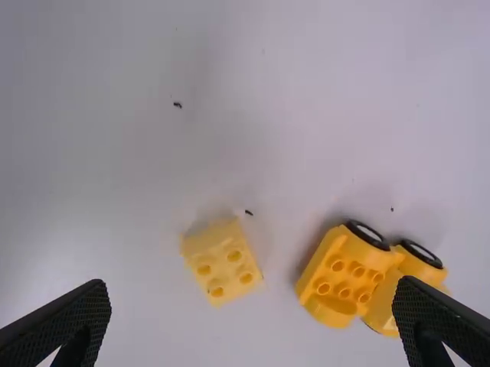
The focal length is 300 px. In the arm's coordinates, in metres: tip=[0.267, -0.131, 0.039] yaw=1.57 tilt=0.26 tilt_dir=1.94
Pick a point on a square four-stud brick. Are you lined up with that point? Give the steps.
Square four-stud brick: pixel (223, 262)
Where the gripper would land: (220, 204)
Offset right in the image ≈ -0.003 m
Offset up in the image ≈ -0.022 m
Image right, in the arm's axes = (cos(yaw), sin(yaw)) = (cos(1.57), sin(1.57)) = (0.001, 1.000)
Image up, in the arm's axes = (-sin(yaw), cos(yaw)) = (-1.000, 0.001)
Move = offset right × image right + offset up × image up = -0.003 × (0.001, 1.000) + (-0.022) × (-1.000, 0.001) = (0.022, -0.003) m
Goal = tip + move = (0.267, -0.131) + (0.022, -0.003) = (0.289, -0.134) m
Distance to move = √(0.022² + (-0.003)²) = 0.022 m
Lined up (within 0.02 m)? 0.022 ≥ 0.02, so no
